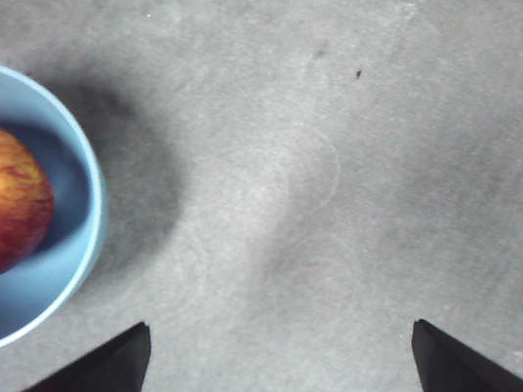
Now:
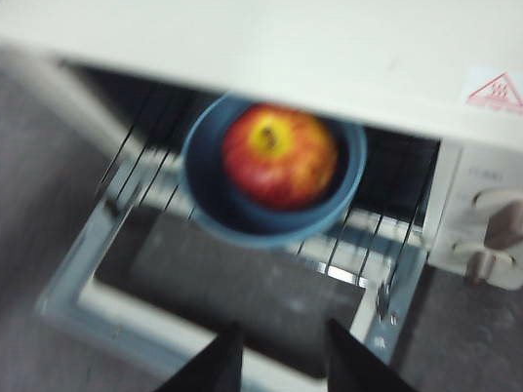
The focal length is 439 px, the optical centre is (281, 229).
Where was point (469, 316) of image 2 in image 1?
out of view
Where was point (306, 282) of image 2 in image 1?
out of view
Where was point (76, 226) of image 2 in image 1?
out of view
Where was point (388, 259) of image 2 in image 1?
out of view
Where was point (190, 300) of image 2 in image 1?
out of view
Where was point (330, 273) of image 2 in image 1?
out of view
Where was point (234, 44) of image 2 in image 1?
out of view
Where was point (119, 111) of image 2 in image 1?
out of view
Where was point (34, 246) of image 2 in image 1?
out of view
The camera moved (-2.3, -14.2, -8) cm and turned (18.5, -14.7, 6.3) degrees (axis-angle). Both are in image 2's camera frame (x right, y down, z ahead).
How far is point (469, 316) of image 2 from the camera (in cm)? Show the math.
Same point in image 1: out of view, so can't triangulate
Estimated depth ~ 34.2 cm
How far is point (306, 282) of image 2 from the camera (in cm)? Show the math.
Same point in image 1: out of view, so can't triangulate
Estimated depth ~ 37.9 cm
